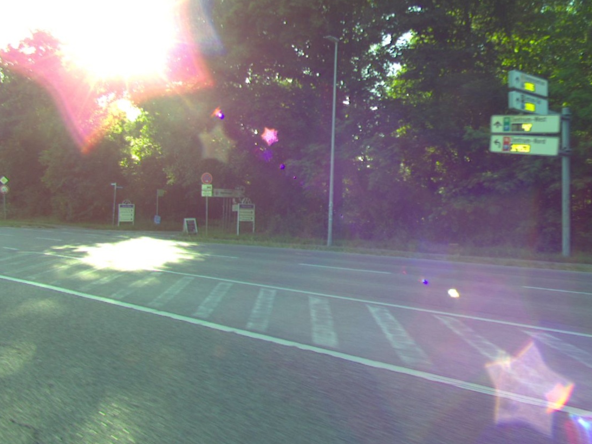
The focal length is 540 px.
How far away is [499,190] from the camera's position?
60.2 feet

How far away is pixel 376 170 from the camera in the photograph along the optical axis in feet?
71.7

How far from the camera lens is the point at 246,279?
11.5 metres

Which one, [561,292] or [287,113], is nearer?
[561,292]

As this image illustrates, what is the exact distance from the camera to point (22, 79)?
47.8 meters

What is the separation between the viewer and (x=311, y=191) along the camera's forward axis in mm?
27296

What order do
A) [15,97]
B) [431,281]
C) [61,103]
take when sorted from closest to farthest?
[431,281] < [61,103] < [15,97]

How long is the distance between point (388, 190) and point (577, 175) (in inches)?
269

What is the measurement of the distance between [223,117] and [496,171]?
13493mm

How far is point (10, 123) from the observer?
173 ft

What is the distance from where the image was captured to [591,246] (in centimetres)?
1760

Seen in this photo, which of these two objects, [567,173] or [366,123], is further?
[366,123]

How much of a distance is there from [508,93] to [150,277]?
48.9 ft

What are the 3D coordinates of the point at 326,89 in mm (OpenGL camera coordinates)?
(1582, 6567, -27245)

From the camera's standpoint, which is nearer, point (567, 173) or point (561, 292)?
point (561, 292)

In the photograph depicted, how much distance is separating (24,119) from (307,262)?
48438 mm

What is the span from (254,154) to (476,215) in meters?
12.4

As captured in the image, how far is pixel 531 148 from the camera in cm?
1469

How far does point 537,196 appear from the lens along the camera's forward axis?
1881 cm

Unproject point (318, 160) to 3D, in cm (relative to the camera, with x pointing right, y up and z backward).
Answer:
(99, 265, -2366)

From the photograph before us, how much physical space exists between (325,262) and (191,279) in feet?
15.4

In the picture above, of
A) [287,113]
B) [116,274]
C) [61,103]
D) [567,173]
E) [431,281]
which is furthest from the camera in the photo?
[61,103]

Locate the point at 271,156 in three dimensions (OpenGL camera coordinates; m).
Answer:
(-1.45, 3.74, -31.63)
